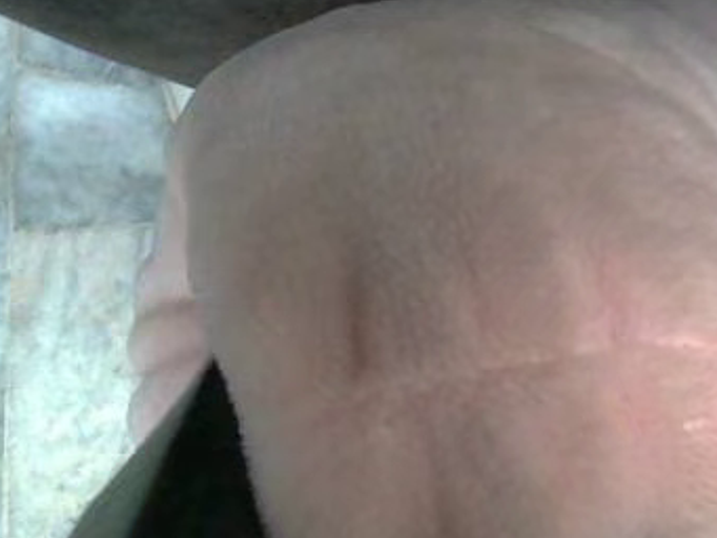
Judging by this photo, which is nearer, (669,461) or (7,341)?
(669,461)

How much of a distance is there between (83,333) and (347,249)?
0.405 metres

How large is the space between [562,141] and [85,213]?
412 mm

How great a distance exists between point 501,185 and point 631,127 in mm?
14

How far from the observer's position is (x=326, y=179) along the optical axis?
64 mm

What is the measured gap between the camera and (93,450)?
437 mm

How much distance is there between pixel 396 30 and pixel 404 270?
0.030 meters

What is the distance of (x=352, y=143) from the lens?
0.215 ft

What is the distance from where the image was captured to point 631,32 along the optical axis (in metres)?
0.089

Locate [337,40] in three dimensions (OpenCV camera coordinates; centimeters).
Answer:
(-0.2, -2.1, 8.0)

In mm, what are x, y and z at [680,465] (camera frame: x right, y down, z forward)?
(23, 14, 57)

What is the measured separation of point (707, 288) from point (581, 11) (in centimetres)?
4.5

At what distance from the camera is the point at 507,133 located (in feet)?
0.212

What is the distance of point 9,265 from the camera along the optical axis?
1.485ft

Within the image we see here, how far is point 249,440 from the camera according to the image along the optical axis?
62 mm

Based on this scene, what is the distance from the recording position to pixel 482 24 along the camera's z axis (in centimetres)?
8.1

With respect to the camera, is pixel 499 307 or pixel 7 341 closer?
pixel 499 307

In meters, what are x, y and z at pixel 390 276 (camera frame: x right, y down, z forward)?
(0.002, 0.001, 0.061)

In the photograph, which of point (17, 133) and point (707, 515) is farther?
point (17, 133)

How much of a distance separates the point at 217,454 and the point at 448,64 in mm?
37

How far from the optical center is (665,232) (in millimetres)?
60
